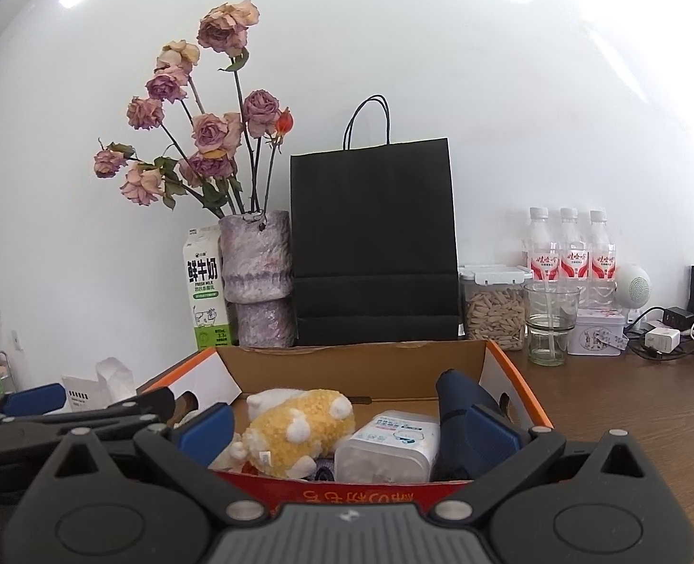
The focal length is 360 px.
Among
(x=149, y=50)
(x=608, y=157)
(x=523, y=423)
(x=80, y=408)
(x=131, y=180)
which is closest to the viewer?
(x=523, y=423)

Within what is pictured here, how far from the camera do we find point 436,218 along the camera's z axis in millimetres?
502

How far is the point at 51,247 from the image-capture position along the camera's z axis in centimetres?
86.1

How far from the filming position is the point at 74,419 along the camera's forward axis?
105 millimetres

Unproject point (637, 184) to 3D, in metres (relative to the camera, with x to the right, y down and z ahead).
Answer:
(0.571, -0.216, 0.511)

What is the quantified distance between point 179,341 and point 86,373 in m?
0.481

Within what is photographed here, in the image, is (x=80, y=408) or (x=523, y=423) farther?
(x=80, y=408)

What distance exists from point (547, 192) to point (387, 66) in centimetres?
37.8

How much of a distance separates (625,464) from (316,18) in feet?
2.695

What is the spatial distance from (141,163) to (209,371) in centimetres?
36.7

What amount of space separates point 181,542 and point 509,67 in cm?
75.6

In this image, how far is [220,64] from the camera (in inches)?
25.80

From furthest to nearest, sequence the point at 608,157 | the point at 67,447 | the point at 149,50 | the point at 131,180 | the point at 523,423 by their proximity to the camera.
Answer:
the point at 149,50
the point at 608,157
the point at 131,180
the point at 523,423
the point at 67,447

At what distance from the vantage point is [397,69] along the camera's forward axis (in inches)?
23.11

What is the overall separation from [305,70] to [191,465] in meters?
0.731

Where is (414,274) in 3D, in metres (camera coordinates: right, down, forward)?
(0.101, -0.013, 0.526)

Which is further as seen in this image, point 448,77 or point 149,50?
point 149,50

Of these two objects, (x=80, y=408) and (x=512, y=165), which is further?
(x=80, y=408)

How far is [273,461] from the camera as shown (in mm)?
229

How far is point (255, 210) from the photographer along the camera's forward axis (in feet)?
1.870

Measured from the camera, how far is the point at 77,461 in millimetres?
61

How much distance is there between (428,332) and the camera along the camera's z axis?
1.737 feet

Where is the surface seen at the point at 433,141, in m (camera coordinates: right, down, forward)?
(0.126, -0.211, 0.487)
